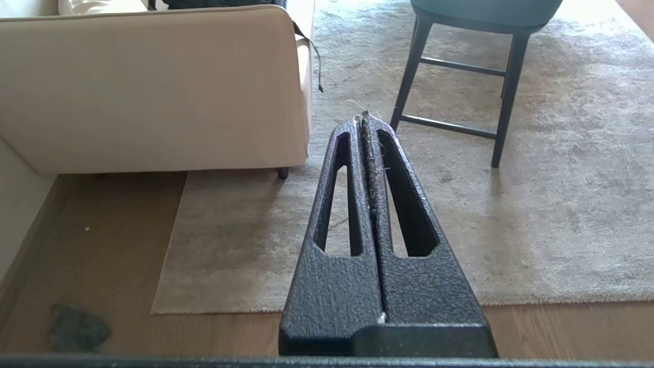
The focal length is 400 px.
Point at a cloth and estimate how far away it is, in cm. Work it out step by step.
Position in the image: (77, 328)
Endpoints: (50, 327), (111, 332)
Size in pixels = sqrt((111 - 50)^2 + (332 - 327)^2) = 61 px
Physical size ≈ 17.4 cm
Depth = focal length * physical size / size in pixels = 400 * 17.4 / 61 = 114.1 cm
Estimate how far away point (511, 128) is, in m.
1.46
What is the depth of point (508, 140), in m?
1.43
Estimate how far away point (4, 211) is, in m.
1.11
